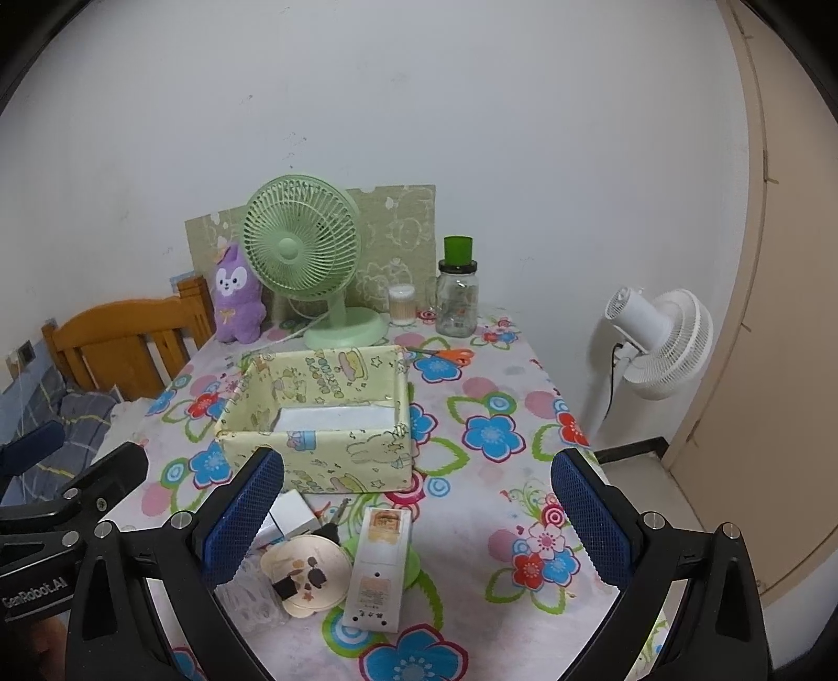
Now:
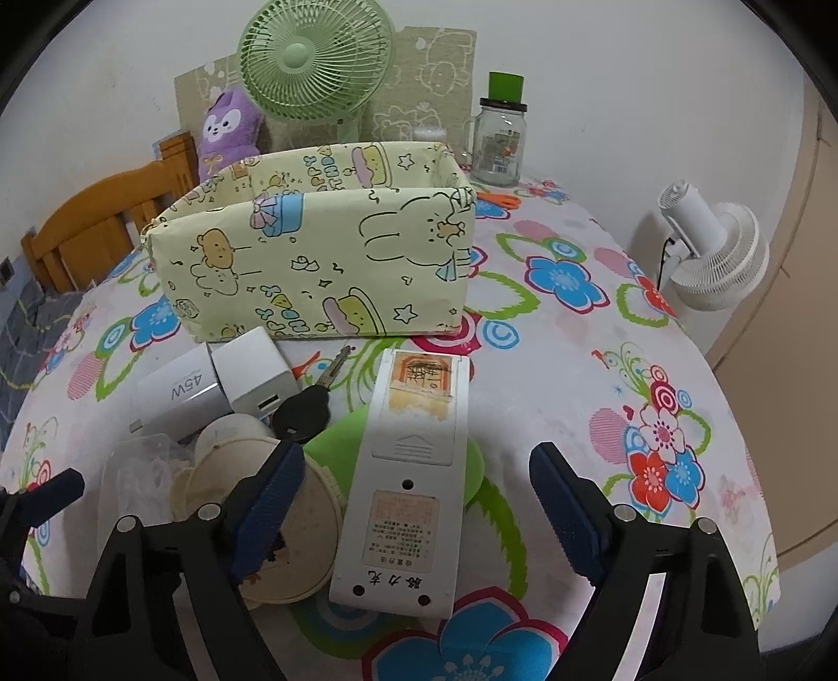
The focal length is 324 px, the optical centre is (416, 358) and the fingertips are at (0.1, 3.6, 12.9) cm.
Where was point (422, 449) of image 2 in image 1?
[384, 558]
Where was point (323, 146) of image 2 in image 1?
[317, 340]
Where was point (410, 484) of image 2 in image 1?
[378, 574]
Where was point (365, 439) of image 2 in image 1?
[357, 554]
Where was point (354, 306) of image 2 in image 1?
[348, 481]
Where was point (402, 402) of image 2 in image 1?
[374, 536]
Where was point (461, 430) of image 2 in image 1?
[402, 549]
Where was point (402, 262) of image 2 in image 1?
[371, 462]
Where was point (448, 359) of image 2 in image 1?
[399, 513]
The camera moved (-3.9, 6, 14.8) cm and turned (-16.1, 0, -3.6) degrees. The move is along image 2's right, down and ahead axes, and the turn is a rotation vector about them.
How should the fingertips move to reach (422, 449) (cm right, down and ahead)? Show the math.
In image 1: (384, 558)
Lens distortion: too large to triangulate
Depth by eye ~ 12.7 cm
Right of the camera = (x - centre x) * depth / focal length = (422 - 416) * 12.7 / 324 = 0.2 cm
Down from the camera = (y - centre y) * depth / focal length = (449 - 358) * 12.7 / 324 = 3.6 cm
Offset = (right, down, depth) - fingertips = (0.2, 3.6, 12.7) - (0.1, 3.6, 12.9) = (0.1, 0.0, -0.2) cm
If I closed now, would that point be between the fingertips? yes
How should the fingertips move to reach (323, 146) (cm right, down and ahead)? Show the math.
In image 1: (317, 340)
Lens distortion: too large to triangulate
Depth by eye ~ 23.2 cm
Right of the camera ~ -8.3 cm
Down from the camera ~ -18.7 cm
Offset = (right, down, depth) - fingertips = (-8.3, -18.7, 23.2) - (0.1, 3.6, 12.9) = (-8.4, -22.3, 10.3) cm
If I closed now, would that point be between the fingertips? no
